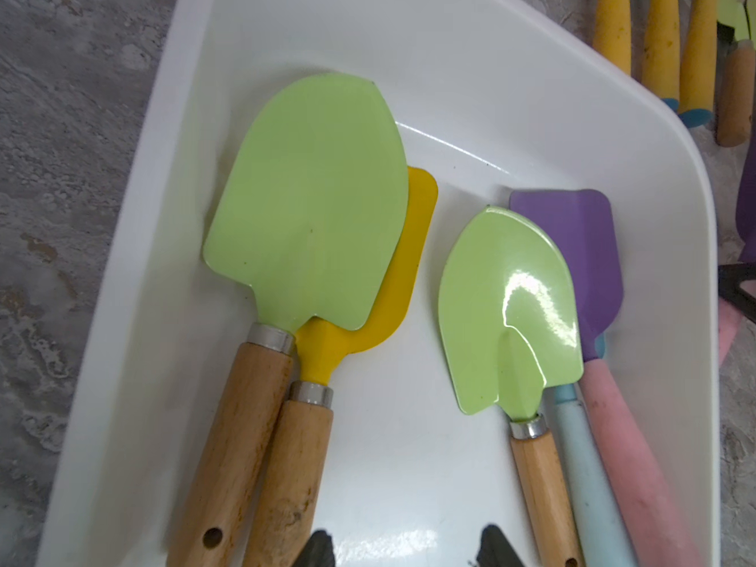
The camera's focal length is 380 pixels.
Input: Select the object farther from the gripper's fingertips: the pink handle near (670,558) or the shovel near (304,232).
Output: The pink handle
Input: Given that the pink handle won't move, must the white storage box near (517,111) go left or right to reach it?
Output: Right
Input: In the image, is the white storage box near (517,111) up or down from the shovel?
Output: Up
